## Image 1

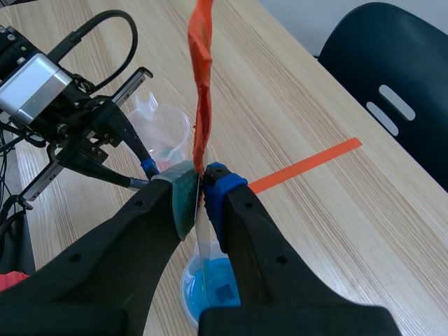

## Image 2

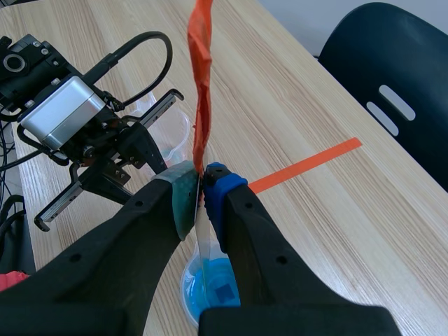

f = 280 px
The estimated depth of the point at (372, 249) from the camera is 392mm.
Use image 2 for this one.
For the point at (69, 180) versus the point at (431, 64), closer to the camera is the point at (69, 180).
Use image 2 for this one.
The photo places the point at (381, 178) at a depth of 452mm.
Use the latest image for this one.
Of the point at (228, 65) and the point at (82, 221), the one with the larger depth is the point at (228, 65).
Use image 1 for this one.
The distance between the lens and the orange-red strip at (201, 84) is 90mm.
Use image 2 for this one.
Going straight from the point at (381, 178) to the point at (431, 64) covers 253mm.
